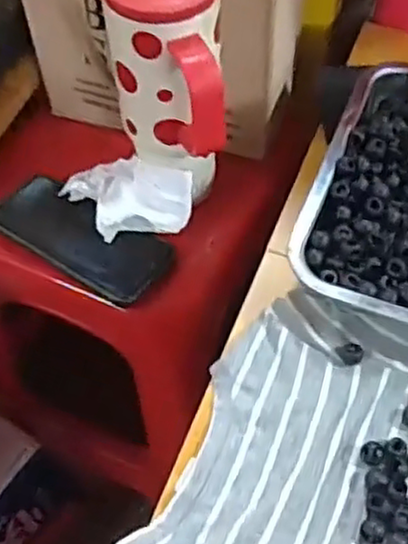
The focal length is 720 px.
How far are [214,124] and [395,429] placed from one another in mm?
255

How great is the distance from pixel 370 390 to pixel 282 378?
0.199 ft

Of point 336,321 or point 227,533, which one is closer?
point 227,533

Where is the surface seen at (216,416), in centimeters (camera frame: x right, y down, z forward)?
(0.9, 9.7, 47.3)

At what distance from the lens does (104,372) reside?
0.87 m

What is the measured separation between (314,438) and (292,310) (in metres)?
0.10

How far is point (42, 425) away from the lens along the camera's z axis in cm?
86.4

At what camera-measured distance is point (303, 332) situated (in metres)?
0.50

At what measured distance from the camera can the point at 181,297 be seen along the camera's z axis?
725 mm

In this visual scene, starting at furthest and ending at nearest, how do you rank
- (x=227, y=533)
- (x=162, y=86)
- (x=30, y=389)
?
(x=30, y=389)
(x=162, y=86)
(x=227, y=533)

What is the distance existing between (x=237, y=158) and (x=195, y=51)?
0.636 ft

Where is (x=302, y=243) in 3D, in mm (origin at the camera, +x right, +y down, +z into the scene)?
(69, -20, 501)

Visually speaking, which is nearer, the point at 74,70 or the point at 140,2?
the point at 140,2

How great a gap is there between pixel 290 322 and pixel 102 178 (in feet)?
0.82

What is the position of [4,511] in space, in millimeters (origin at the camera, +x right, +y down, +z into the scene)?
(-225, 272, 818)

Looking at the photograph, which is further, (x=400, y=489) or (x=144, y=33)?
(x=144, y=33)

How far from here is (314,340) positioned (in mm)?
499

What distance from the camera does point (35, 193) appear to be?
0.68 metres

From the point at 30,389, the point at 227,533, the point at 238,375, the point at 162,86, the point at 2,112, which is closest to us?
the point at 227,533

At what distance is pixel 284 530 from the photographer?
42.8 centimetres

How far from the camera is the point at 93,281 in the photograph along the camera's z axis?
0.67 meters

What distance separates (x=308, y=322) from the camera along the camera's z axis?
1.657ft

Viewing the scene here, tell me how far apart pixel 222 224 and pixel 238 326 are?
22.8 cm
